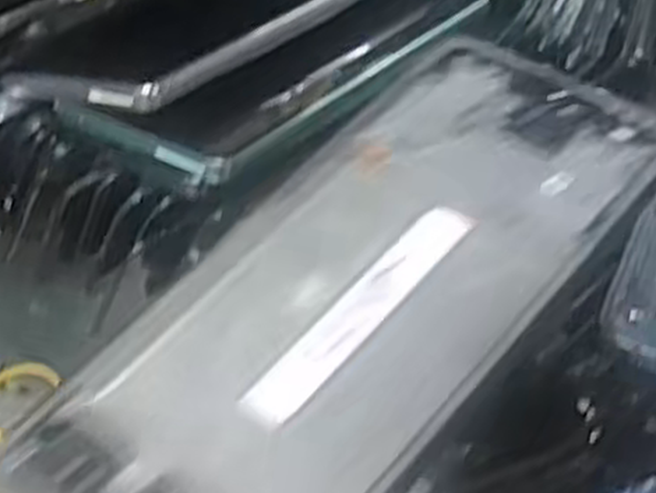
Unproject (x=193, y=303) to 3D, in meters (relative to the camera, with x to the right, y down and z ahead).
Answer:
(-0.030, 0.013, 0.228)

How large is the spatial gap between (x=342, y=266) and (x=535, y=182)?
5.0 centimetres

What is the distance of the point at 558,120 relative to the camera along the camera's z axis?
0.245 m

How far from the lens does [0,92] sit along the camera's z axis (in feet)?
1.131

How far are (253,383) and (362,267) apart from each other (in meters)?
0.037

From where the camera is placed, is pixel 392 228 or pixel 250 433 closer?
pixel 250 433

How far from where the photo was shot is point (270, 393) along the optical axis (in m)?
0.212

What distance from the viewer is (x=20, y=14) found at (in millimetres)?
317

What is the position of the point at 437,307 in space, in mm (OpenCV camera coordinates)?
(24, 13, 218)

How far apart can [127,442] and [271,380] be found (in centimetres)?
3.2

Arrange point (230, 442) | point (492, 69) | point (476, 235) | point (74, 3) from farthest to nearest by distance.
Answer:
point (74, 3), point (492, 69), point (476, 235), point (230, 442)

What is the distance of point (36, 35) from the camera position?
0.312 m

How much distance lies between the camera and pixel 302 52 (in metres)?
0.361

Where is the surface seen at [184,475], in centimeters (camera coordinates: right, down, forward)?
(-2.8, 4.6, 20.2)

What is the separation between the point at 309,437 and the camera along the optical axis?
0.203 m

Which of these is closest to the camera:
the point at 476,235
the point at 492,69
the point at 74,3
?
the point at 476,235

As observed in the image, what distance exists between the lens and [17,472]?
0.207m

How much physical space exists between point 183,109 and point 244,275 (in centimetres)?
12.8

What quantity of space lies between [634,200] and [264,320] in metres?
0.088

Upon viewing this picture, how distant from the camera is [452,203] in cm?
23.6

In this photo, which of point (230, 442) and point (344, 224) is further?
point (344, 224)
